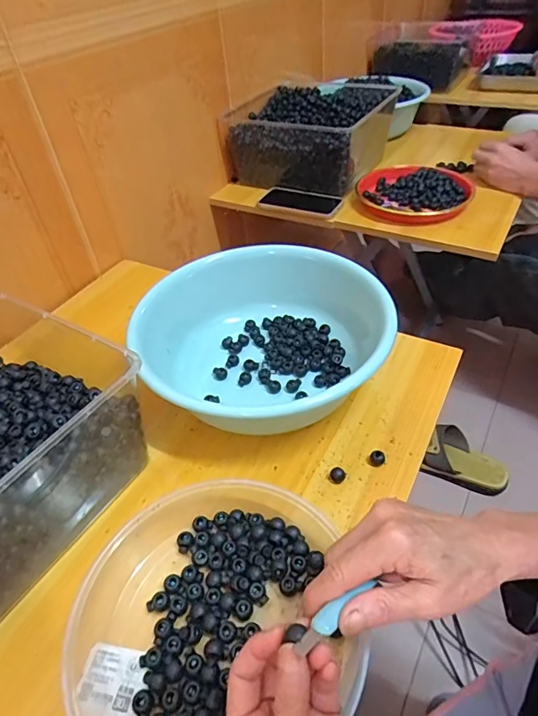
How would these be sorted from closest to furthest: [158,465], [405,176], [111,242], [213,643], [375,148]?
[213,643], [158,465], [111,242], [405,176], [375,148]

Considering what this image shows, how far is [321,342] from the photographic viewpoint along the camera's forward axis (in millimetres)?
603

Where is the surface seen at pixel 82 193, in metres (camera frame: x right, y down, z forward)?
(-0.293, -0.258, 0.714)

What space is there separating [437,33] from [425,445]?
1.371m

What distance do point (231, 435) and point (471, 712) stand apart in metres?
0.318

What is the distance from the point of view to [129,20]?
0.674 metres

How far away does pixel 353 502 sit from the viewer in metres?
0.448

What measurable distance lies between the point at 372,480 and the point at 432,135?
982 mm

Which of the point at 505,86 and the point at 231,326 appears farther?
the point at 505,86

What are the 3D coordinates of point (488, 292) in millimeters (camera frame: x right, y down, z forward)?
(500, -150, 1036)

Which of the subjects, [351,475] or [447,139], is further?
[447,139]

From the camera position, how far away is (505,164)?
2.845ft

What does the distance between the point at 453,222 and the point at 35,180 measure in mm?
679

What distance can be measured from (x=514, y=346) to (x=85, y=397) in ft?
3.758

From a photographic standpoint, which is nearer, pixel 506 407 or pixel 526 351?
pixel 506 407

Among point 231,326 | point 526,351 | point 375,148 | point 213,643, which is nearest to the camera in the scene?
point 213,643

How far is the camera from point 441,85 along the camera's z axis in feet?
4.174

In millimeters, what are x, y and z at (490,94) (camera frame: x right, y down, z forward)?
(618, -739, 1272)

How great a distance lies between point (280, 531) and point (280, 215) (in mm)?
659

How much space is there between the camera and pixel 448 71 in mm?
1251

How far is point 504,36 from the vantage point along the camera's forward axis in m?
1.318

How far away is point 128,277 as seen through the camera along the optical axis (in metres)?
0.733

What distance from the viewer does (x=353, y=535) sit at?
297 millimetres
